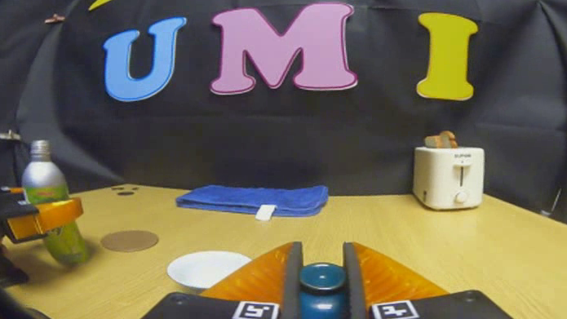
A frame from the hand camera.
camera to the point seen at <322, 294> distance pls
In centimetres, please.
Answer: 9.9 centimeters
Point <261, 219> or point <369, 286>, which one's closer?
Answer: point <369, 286>
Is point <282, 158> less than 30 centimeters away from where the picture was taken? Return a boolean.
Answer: false
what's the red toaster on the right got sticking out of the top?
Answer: the toaster is actually white or cream, and it has what looks like bread sticking out of the top.
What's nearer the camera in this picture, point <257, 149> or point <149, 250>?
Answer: point <149, 250>
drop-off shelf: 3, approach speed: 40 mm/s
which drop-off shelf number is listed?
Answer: the drop-off shelf is number 3.
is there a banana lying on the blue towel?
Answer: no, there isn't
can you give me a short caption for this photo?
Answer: robot grippers at work on a tabletop with a toaster and towel
